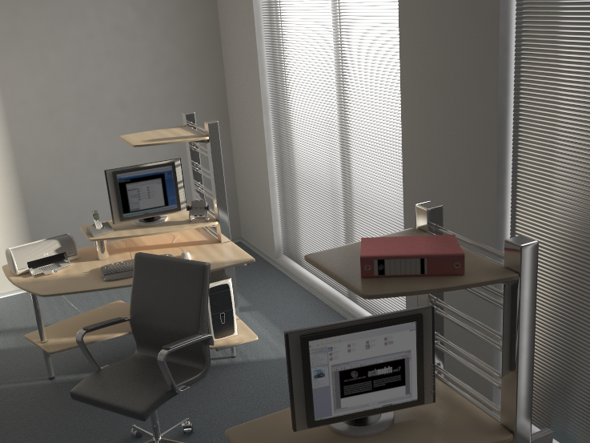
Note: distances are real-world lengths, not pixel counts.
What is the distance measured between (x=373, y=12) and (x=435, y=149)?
98cm

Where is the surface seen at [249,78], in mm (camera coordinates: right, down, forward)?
(-388, -1209, 6020)

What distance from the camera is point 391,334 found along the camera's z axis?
239 cm

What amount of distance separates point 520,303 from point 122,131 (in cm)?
467

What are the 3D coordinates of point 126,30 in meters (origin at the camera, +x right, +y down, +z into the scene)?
(-1.44, -1.63, 6.02)

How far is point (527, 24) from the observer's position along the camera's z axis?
322cm

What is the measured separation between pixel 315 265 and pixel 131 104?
4.24 meters

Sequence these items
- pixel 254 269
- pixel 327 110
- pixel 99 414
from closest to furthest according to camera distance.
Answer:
pixel 99 414, pixel 327 110, pixel 254 269

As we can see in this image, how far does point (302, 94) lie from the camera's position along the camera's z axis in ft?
18.4

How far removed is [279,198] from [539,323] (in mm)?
2987

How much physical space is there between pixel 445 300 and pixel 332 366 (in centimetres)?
190

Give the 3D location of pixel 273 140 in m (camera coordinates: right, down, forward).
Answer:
(-0.18, -0.69, 6.02)

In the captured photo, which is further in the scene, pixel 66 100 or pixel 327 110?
pixel 66 100

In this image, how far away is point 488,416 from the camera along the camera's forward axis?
2.51 m

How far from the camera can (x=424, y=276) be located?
88.3 inches

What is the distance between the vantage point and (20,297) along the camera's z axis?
6.06 meters

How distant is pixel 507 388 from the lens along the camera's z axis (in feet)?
7.85

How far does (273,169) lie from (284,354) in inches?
73.4

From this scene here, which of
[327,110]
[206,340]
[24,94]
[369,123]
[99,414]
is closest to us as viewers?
[206,340]

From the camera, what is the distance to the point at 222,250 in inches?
186

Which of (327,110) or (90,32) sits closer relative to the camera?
(327,110)

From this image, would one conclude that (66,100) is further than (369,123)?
Yes

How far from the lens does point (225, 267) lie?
4.44 m
